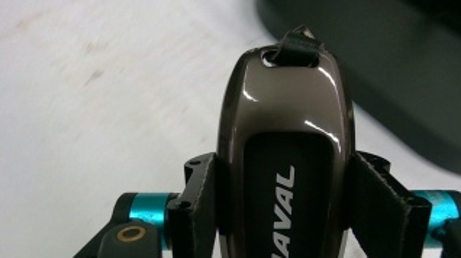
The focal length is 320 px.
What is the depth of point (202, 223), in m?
0.079
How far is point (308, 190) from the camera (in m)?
0.093
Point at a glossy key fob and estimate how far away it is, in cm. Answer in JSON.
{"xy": [286, 126], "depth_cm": 8.8}
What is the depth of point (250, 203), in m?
0.095
